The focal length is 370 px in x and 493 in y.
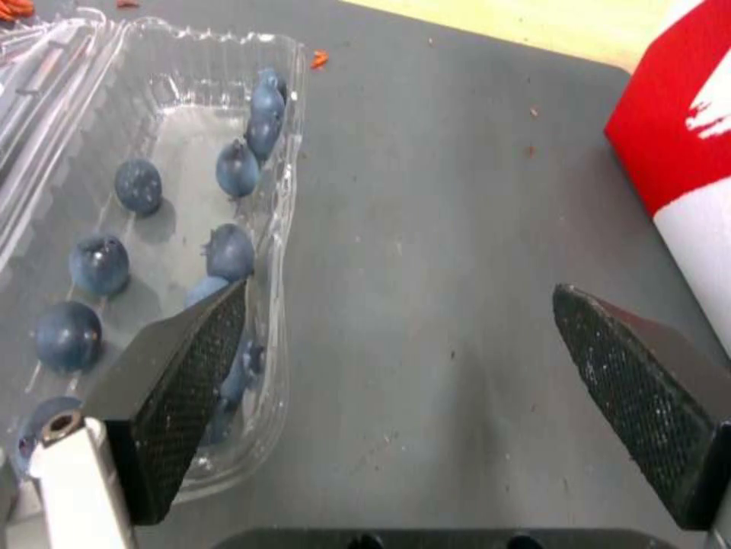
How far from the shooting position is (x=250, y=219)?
0.188m

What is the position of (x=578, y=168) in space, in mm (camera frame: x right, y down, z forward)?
(137, -52, 241)

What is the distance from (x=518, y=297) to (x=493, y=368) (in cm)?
3.6

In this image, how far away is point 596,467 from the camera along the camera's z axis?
0.142 metres

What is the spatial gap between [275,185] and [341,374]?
93 millimetres

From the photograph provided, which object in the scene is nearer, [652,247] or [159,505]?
[159,505]

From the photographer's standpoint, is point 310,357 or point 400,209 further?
point 400,209

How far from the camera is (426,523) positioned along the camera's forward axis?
0.413ft

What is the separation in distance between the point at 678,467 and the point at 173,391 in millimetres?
104

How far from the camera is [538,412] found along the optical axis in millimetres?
151

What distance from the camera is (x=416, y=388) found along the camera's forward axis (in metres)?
0.151

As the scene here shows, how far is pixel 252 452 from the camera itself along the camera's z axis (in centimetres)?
13.2

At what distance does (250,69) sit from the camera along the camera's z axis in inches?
9.65

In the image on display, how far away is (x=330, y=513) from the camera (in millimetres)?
125

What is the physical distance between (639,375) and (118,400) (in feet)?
0.363

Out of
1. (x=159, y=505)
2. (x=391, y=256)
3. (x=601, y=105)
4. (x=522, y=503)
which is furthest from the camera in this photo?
(x=601, y=105)

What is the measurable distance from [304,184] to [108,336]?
106mm

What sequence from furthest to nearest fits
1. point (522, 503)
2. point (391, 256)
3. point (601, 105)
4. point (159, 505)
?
point (601, 105), point (391, 256), point (522, 503), point (159, 505)

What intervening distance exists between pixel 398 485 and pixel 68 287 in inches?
5.97

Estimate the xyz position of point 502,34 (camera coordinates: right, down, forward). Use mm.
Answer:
(123, -164, 336)

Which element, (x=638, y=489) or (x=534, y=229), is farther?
(x=534, y=229)

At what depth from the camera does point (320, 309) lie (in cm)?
16.6

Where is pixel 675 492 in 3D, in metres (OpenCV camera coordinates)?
(0.062, 0.033, 0.074)
